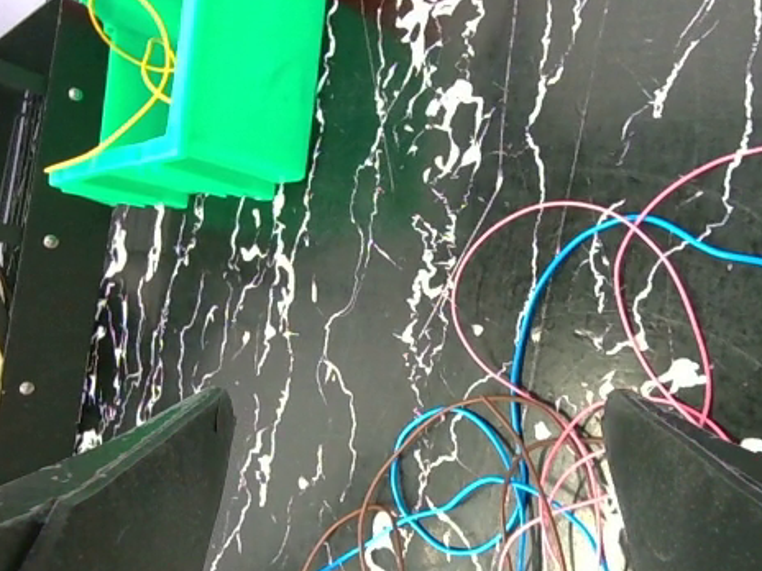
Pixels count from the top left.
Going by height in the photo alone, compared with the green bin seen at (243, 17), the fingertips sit lower.
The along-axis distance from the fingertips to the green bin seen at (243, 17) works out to 21.5 cm.
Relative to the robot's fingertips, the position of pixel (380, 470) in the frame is lower.
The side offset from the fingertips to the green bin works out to 8.0 cm left.
